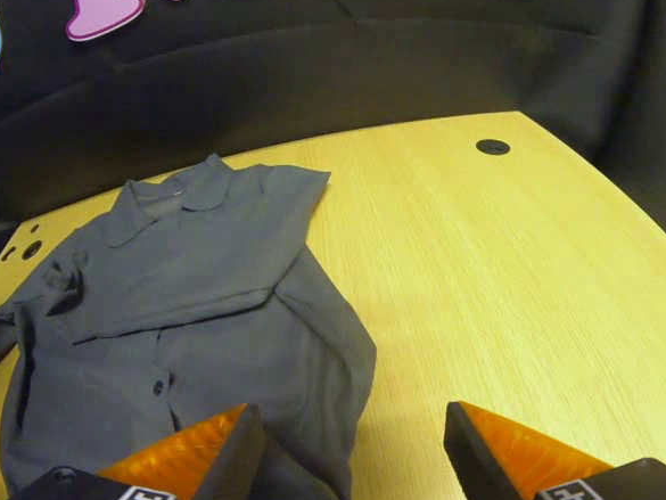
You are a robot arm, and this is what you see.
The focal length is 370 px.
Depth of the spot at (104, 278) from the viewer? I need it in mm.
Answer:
414 millimeters
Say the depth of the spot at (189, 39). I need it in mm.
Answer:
386 millimeters
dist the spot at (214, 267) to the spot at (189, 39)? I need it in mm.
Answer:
346 millimeters
